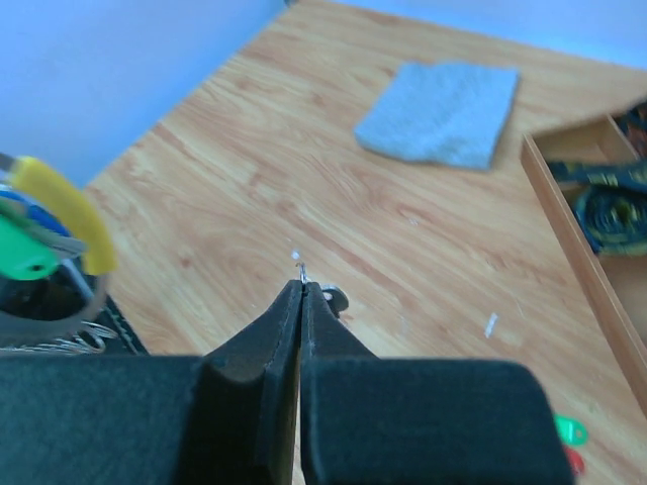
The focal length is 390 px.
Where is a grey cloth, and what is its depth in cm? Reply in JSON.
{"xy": [441, 113], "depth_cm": 54.6}
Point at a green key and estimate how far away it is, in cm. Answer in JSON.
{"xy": [571, 429], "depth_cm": 34.1}
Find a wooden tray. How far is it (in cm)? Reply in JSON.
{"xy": [569, 146], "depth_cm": 46.9}
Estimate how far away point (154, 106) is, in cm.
83.6
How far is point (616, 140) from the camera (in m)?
0.427
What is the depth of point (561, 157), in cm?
47.3
